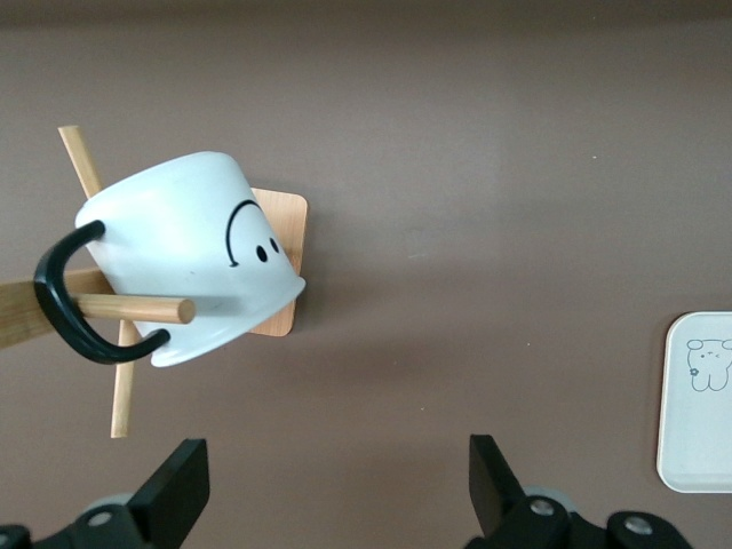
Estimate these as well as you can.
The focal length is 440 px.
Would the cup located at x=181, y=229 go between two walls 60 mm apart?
No
